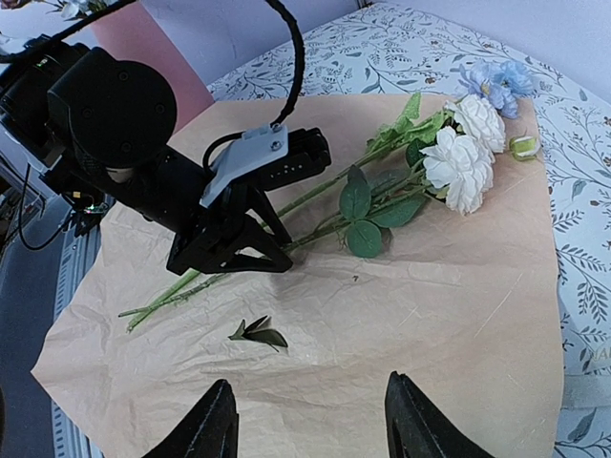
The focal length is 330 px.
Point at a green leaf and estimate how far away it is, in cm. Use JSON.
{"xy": [364, 236], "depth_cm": 28.5}
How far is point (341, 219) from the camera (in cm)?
30.9
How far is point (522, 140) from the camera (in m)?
0.279
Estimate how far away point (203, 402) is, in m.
0.077
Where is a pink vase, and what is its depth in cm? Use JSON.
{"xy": [128, 32], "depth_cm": 39.1}
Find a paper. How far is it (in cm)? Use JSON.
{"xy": [452, 310], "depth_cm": 22.8}
